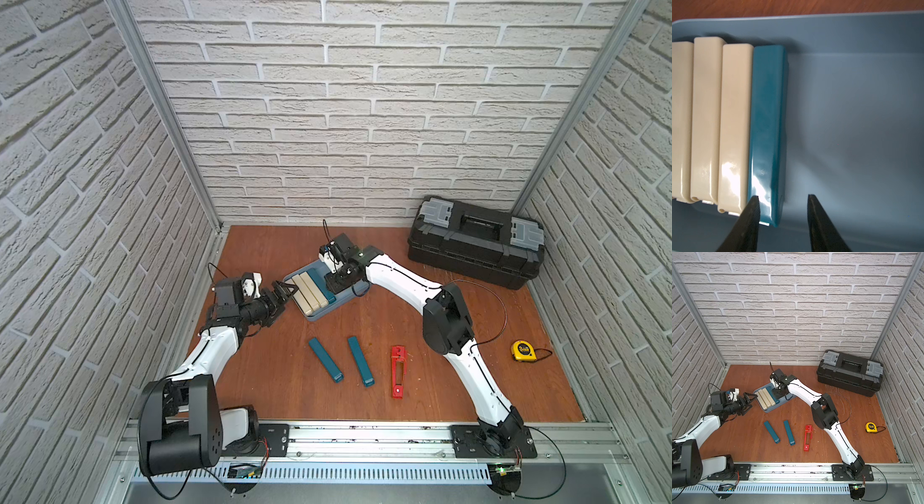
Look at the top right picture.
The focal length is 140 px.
Input: Could you estimate how far the teal bar at (767, 121) is from the fingertips of the gripper (inches)?
Output: 2.3
